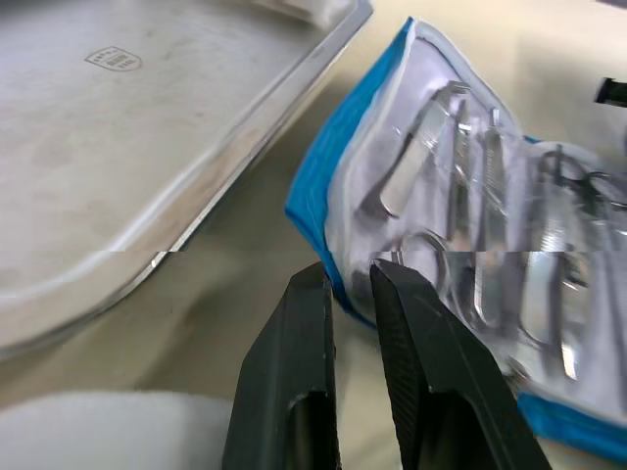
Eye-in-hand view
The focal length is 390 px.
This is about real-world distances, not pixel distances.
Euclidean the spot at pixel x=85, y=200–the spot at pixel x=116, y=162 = 22 mm.
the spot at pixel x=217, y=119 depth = 176 mm.
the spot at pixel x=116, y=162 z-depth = 147 mm.
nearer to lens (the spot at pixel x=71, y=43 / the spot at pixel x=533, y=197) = The spot at pixel x=533, y=197.
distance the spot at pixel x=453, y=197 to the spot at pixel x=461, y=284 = 32 mm.
